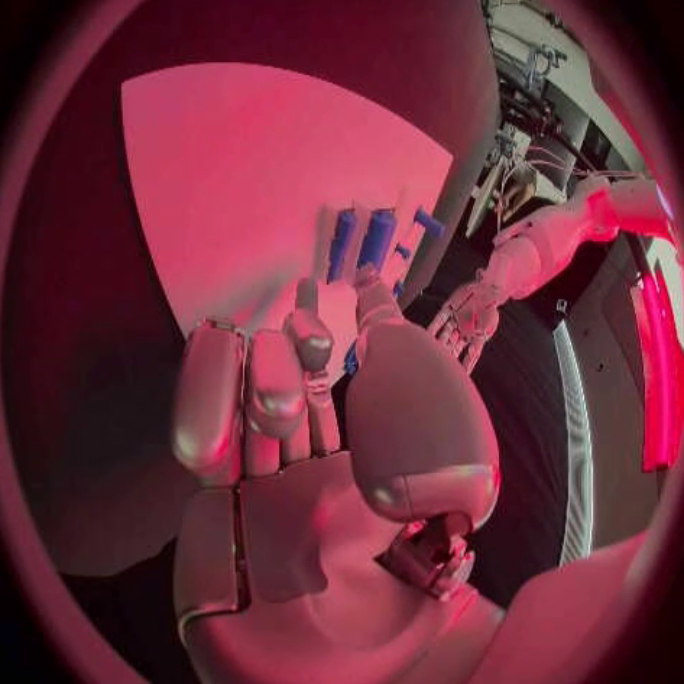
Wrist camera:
Range to the spot at (279, 323)?
16.5cm
I want to know how far the spot at (317, 175) is from the camera.
10.9cm
Can you see whether the spot at (398, 256) or the spot at (340, 236) is farther from the camera?
The spot at (398, 256)
Calculate the distance from the spot at (369, 229) to the spot at (317, 175).
6.1cm
If you measured from the camera, would the spot at (308, 197) or the spot at (369, 229) be closer?
The spot at (308, 197)
Now find how far the spot at (340, 236) is from the spot at (398, 256).
17.5cm
Please compute the straight-line distance between the spot at (308, 197) and the spot at (279, 323).
8.8cm
the spot at (279, 305) further than 8cm from cam
Yes or no?
Yes
